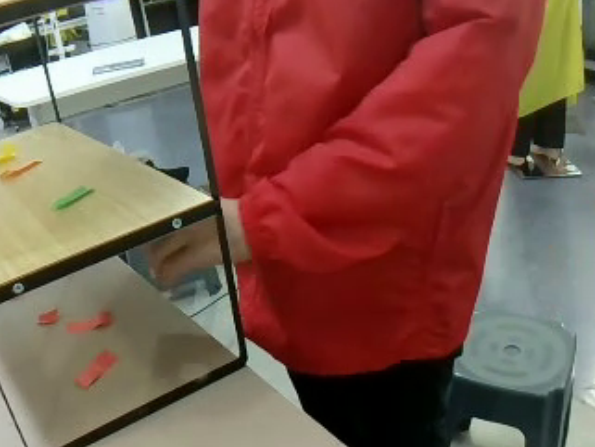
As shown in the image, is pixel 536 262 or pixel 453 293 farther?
pixel 536 262

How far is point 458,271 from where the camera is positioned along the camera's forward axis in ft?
2.110

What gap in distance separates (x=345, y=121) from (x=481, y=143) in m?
0.112

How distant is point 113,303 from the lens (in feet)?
2.302

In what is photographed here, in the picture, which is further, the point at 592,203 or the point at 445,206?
the point at 592,203

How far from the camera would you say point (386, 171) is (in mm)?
520

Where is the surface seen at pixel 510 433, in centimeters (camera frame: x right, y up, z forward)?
(51.5, -48.3, 147.7)

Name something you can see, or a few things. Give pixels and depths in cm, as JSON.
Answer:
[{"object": "black stool", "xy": [510, 368], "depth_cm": 118.8}, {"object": "shelf", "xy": [113, 227], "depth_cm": 48.5}]

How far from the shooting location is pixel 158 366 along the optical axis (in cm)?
59.3

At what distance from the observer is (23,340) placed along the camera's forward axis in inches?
25.66

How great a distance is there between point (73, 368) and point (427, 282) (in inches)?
13.80

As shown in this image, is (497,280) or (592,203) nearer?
(497,280)

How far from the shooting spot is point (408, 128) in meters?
0.514

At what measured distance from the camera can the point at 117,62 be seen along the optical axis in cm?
211.1

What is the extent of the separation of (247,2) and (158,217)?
0.247 metres

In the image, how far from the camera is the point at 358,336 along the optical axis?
2.184 feet

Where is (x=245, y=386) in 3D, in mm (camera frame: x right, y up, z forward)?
(-43, -139, 557)

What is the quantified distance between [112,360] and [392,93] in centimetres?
35.3
